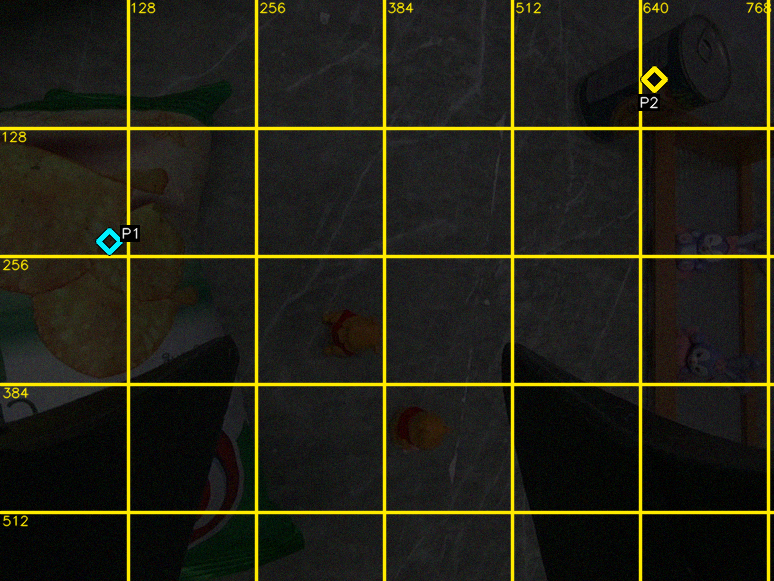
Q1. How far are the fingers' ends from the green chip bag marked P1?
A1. ~13 cm

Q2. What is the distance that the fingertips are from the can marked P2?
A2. ~40 cm

